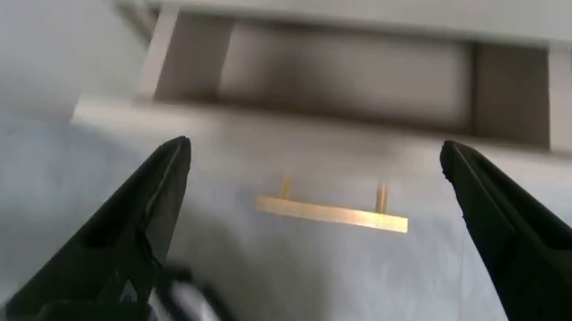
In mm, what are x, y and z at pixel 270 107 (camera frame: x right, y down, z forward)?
(-20, -71, 441)

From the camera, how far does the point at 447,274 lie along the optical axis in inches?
26.54

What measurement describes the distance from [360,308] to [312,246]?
15.4 cm

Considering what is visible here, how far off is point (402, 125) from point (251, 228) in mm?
426

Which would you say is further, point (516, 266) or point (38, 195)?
point (38, 195)

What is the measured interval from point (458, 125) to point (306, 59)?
21.3 centimetres

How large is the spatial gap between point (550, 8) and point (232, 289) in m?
0.694

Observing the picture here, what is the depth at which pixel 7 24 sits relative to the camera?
12.11 inches

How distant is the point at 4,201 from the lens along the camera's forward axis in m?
0.813

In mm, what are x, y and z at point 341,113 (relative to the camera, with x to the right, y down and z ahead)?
(72, -62, 431)

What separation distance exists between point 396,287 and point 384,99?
0.432m

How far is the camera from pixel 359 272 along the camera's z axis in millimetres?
688

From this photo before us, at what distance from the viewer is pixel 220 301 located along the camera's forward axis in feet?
2.359

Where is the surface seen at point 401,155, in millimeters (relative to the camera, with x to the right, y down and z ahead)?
(84, -4, 242)

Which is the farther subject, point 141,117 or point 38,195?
point 38,195

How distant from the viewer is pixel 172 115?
26.7 cm

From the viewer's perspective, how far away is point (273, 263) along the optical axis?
71.3 centimetres

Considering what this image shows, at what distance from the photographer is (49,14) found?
0.915 ft

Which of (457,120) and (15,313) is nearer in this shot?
(15,313)

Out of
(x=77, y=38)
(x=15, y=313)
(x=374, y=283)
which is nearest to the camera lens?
(x=15, y=313)

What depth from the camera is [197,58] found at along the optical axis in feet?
1.209

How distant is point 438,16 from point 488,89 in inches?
8.08

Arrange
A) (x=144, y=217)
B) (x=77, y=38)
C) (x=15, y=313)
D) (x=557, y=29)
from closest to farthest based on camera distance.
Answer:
(x=15, y=313), (x=144, y=217), (x=557, y=29), (x=77, y=38)
